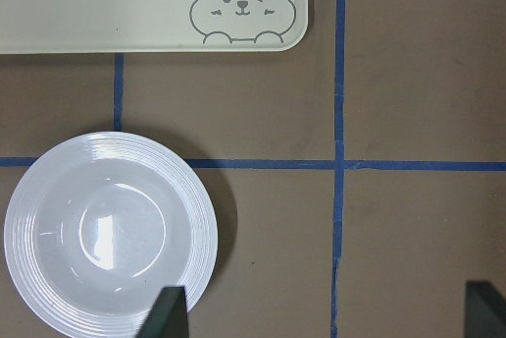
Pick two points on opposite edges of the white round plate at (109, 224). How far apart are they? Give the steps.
Physical size: about 22.3 cm
Edge pixels: (15, 285), (202, 185)
Apparent size = sqrt((202 - 15)^2 + (285 - 185)^2) = 212 px
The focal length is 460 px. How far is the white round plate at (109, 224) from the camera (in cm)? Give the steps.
Distance = focal length * physical size / apparent size = 460 * 22.3 / 212 = 48.4 cm
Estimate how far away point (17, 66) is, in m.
0.504
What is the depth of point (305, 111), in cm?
50.4
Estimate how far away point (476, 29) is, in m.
0.502
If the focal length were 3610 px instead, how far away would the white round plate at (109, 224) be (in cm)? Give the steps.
Distance = focal length * physical size / apparent size = 3610 * 22.3 / 212 = 379.7 cm
